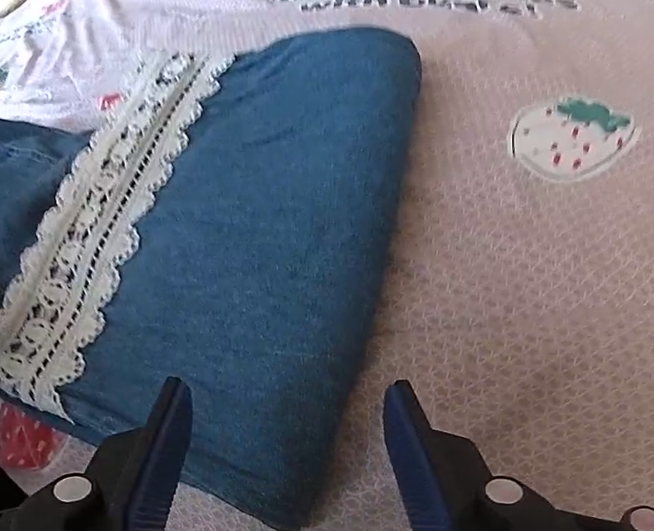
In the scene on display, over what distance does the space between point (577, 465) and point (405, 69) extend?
176mm

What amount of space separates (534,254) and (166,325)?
0.133 meters

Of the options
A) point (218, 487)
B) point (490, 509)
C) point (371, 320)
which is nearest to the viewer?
point (490, 509)

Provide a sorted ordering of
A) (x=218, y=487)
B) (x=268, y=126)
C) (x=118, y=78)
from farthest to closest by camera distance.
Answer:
(x=118, y=78) → (x=268, y=126) → (x=218, y=487)

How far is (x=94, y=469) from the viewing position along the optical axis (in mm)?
80

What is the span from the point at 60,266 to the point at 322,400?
136 mm

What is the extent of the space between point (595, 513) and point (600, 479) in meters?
0.010

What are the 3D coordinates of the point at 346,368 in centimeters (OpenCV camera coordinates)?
(0.6, 3.1, 14.9)

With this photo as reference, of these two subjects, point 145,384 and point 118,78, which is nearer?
point 145,384

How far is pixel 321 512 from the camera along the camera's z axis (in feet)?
0.469

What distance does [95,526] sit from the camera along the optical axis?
66mm

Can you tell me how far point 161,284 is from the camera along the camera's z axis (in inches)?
7.17

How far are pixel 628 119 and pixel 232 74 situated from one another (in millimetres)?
199

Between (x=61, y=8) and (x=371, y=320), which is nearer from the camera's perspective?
(x=371, y=320)

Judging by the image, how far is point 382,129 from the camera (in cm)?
19.4

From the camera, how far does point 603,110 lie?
21.0 centimetres

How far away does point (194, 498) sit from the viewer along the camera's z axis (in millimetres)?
159

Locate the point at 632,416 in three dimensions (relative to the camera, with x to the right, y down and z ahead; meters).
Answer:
(0.094, 0.045, 0.128)

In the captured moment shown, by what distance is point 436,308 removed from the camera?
0.552ft

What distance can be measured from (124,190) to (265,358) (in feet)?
0.386

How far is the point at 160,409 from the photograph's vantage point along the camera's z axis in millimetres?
99

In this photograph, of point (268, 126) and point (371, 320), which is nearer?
point (371, 320)

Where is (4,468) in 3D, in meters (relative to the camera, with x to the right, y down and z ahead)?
(-0.161, 0.104, 0.202)
